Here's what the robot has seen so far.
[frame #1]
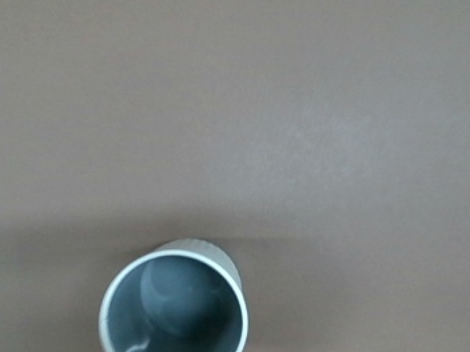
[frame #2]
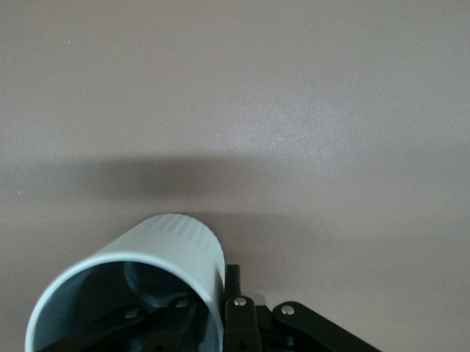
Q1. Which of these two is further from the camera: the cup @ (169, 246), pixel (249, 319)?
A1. the cup @ (169, 246)

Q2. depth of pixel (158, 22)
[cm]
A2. 19.2 cm

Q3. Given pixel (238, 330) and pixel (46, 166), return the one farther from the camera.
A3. pixel (46, 166)

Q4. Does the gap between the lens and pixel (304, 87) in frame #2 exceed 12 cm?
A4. yep

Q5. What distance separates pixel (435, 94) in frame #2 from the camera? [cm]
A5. 20.0 cm

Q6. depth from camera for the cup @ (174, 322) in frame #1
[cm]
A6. 37.2 cm

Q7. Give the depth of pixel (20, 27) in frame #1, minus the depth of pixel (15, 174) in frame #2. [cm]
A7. 18.0 cm

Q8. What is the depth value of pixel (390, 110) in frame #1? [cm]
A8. 37.4 cm

